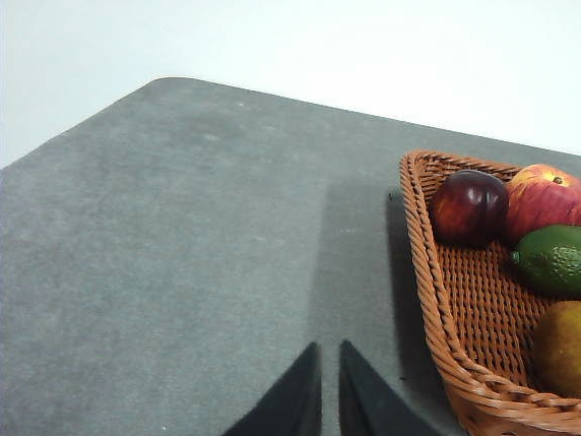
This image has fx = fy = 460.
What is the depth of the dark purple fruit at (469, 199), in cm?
37.6
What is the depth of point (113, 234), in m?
0.340
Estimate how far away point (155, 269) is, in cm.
31.5
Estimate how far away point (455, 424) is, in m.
0.252
